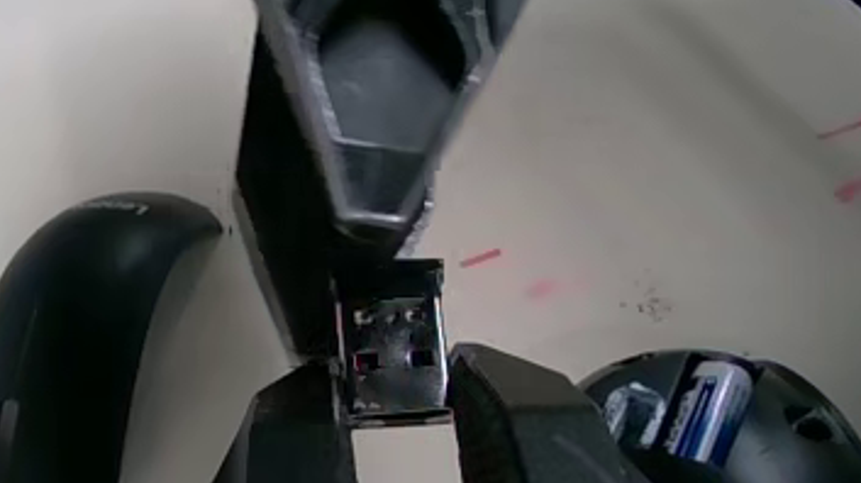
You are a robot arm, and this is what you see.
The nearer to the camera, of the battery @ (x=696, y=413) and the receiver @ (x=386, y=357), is the receiver.
